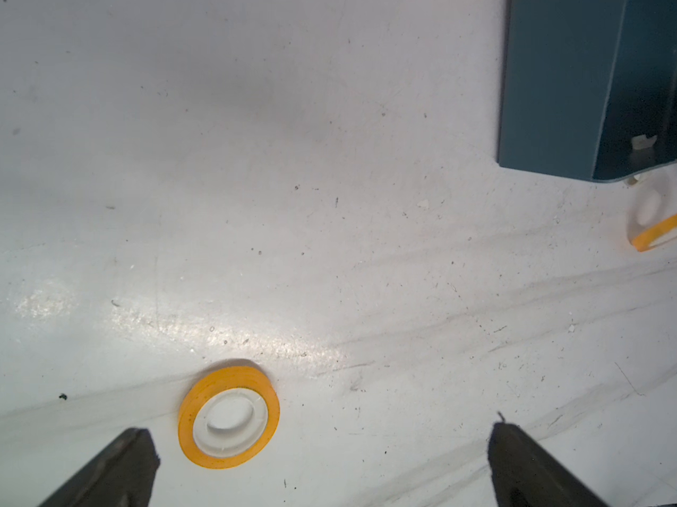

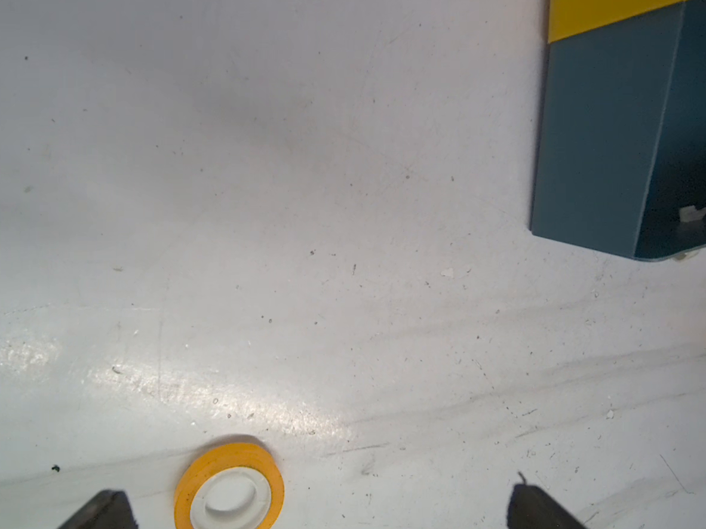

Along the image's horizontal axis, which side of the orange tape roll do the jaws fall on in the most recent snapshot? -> Right.
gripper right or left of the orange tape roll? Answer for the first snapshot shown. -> Right.
